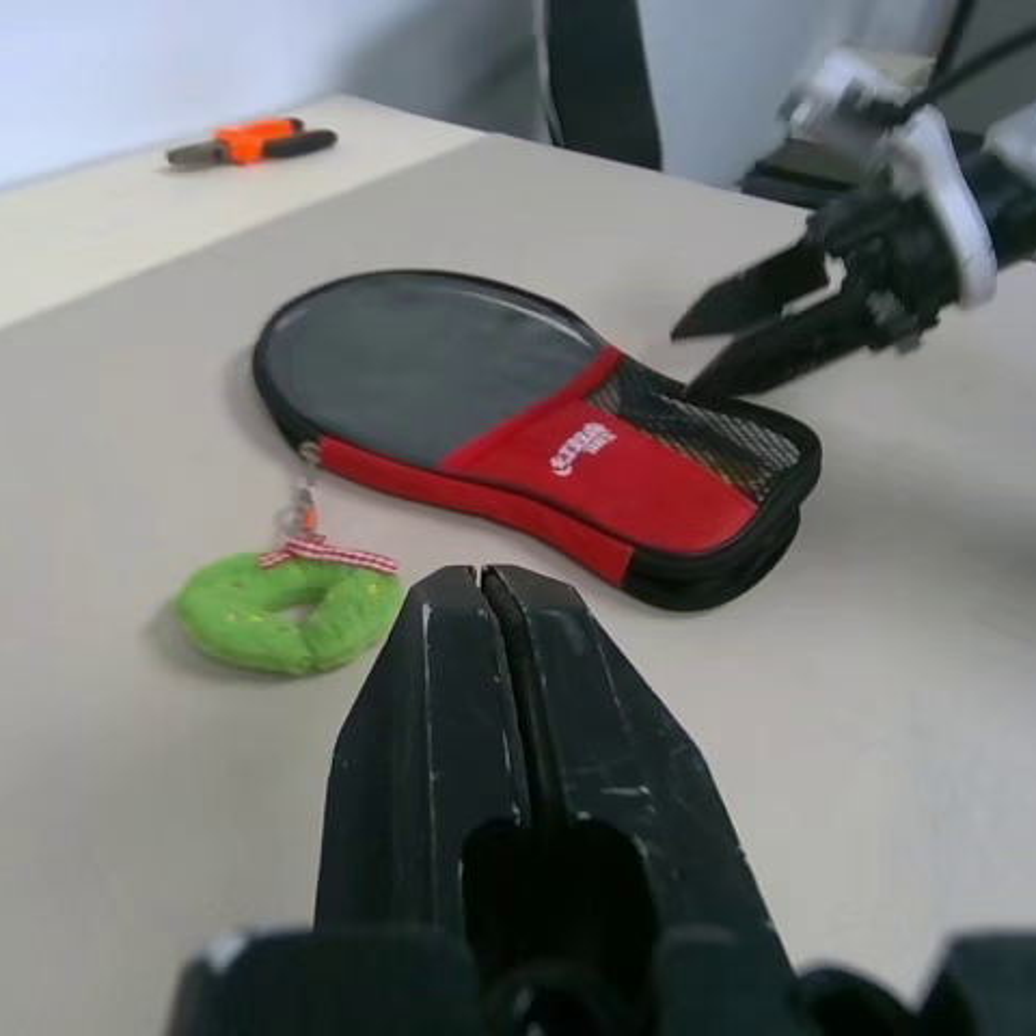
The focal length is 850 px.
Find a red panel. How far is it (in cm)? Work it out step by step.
Position in the image: (583, 452)
Opposite edges: (511, 435), (745, 524)
Apparent size = sqrt((745 - 511)^2 + (524 - 435)^2) = 250 px
Real size: about 10.0 cm
Depth = focal length * real size / apparent size = 850 * 10.0 / 250 = 34.0 cm
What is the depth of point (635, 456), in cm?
35.1
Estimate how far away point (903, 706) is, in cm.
28.8
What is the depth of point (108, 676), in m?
0.278
